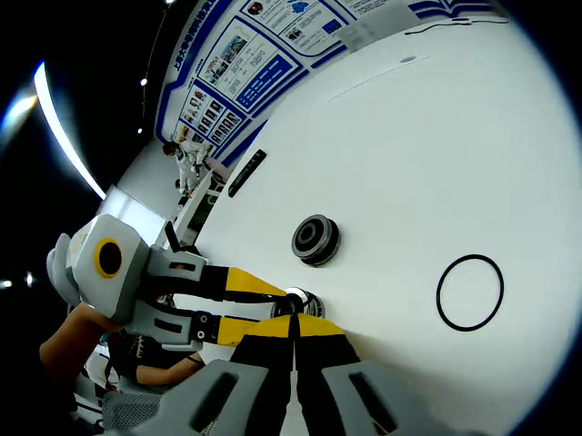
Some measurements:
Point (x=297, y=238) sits 176 mm from the camera.
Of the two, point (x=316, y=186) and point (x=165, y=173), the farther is point (x=165, y=173).
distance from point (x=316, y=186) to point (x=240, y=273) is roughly 144 mm
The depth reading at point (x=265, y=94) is 2065 mm.
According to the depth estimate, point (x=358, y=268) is 135 mm from the camera.
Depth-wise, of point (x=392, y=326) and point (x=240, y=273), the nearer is point (x=392, y=326).
